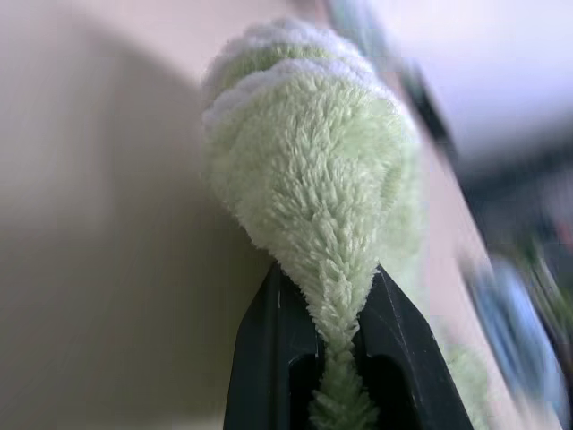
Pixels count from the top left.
Which sits further from the lens, point [100, 36] or point [28, 236]? Use a full sentence.
Answer:
In this photo, of point [28, 236] and point [100, 36], the more distant one is point [100, 36].
Tell me the distance from the viewpoint to the towel located at [313, 170]. Give it in millimetres. Use a full sentence.
Answer:
The towel located at [313, 170] sits 68 millimetres from the camera.
Can you see whether point [350, 339] or point [85, 228] is farther from the camera? Use a full sentence.
Answer:
Between point [350, 339] and point [85, 228], the more distant from the lens is point [85, 228].
What is the distance between the camera and point [43, 161] in millimetres? Use a full sentence.
Answer:
The z-distance from the camera to point [43, 161] is 91 millimetres.
Is it point [542, 354] or point [314, 285] that's closer to the camera? Use a full sentence.
Answer:
Looking at point [542, 354] and point [314, 285], what sits nearer the lens is point [314, 285].
Not the pixel distance, the real one: how far is point [314, 285] from the towel located at [313, 170] in millimetres? Use a full sentence.
Answer:
The Euclidean distance from point [314, 285] to the towel located at [313, 170] measures 21 millimetres.
